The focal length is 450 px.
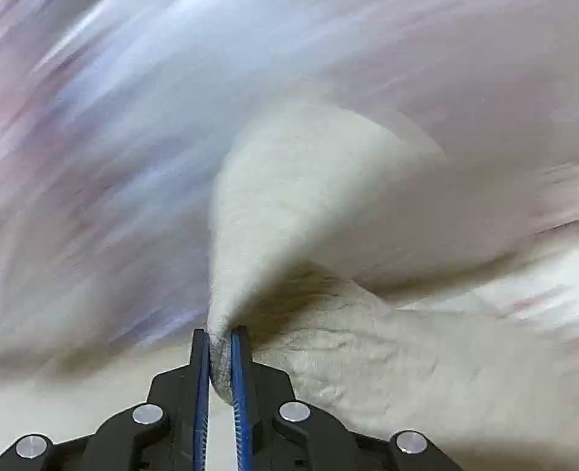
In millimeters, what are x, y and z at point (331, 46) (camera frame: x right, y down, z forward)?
(29, -113, 220)

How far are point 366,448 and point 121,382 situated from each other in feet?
0.963

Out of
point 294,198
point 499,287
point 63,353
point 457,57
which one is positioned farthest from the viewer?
point 63,353

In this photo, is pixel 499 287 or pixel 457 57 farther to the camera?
pixel 499 287

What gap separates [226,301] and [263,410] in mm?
43

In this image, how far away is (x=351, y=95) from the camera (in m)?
0.235

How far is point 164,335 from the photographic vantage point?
332mm

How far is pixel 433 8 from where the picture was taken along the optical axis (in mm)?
204

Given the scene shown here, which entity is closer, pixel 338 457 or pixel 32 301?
pixel 338 457

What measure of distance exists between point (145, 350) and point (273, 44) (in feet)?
0.877

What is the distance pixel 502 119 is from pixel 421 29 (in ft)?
0.296

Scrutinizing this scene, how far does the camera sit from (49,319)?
321 millimetres

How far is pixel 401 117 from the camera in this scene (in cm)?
24.4

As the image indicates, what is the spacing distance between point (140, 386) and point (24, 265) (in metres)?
0.147

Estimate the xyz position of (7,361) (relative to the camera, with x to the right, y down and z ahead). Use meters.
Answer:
(-0.309, 0.142, 0.344)

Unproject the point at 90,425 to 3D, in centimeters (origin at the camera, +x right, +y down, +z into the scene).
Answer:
(-15.7, 15.6, 26.8)

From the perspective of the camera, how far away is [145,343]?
1.082 feet

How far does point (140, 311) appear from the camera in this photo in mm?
334

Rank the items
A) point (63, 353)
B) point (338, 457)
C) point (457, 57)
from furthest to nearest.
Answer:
point (63, 353)
point (457, 57)
point (338, 457)

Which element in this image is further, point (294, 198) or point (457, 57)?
point (457, 57)

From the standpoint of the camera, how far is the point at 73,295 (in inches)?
12.36

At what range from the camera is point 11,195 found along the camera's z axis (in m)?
0.256

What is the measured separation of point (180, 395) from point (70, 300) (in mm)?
299
